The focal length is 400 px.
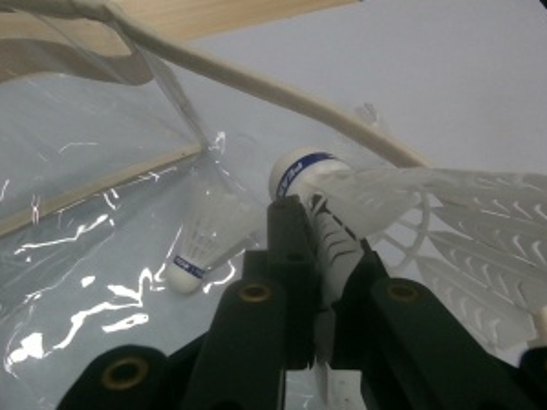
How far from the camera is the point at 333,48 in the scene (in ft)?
1.415

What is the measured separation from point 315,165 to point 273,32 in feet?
1.023

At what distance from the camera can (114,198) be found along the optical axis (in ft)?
1.021

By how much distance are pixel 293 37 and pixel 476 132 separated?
0.754 feet

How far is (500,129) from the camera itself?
1.512 feet

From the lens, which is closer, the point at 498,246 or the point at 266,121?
the point at 498,246

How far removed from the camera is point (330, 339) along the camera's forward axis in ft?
0.258

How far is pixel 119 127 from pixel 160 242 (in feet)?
0.352

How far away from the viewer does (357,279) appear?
0.258ft

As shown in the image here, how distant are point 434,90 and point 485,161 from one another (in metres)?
0.098

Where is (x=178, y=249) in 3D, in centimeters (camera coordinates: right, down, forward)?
(-7.5, 3.5, 31.2)

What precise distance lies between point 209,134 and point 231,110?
0.034 meters

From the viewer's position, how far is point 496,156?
0.444m

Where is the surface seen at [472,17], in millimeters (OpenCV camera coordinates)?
(260, -245, 519)

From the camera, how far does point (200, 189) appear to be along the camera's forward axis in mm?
331

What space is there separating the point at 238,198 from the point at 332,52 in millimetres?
208

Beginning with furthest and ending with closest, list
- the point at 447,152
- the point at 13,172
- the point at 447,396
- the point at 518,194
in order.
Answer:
the point at 447,152, the point at 13,172, the point at 518,194, the point at 447,396

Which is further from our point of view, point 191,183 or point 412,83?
point 412,83

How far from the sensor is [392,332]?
6.2cm

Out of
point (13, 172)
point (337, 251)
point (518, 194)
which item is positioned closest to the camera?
point (337, 251)

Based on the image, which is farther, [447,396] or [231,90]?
[231,90]

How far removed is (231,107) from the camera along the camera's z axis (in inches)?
14.58

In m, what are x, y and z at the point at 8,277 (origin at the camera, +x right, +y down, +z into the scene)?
(-0.187, 0.051, 0.275)
